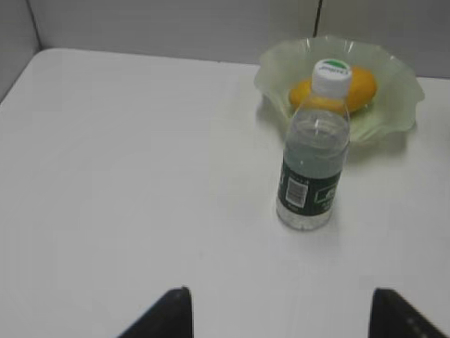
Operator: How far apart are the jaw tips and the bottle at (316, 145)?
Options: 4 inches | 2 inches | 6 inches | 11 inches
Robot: 11 inches
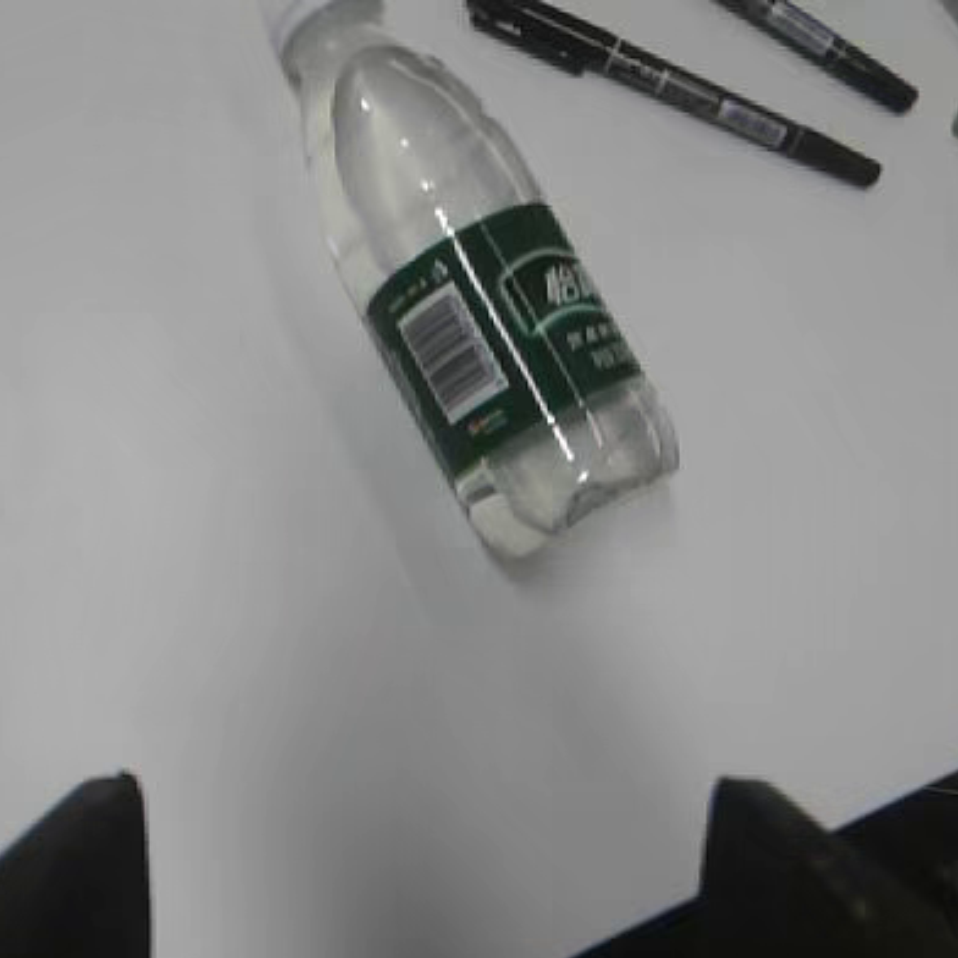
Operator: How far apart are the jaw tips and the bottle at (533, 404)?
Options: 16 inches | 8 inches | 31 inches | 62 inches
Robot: 8 inches
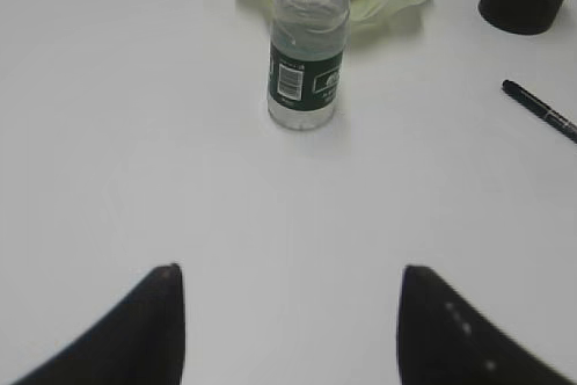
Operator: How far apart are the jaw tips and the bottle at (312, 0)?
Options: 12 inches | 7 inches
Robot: 12 inches
